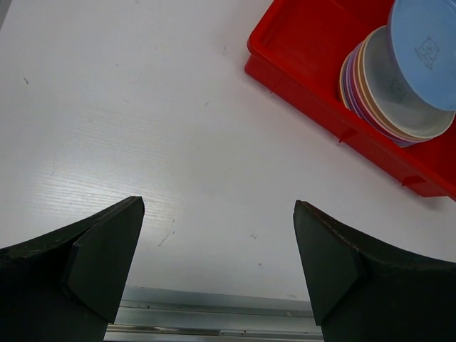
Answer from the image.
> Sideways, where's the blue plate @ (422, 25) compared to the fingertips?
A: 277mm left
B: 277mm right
B
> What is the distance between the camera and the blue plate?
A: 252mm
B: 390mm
B
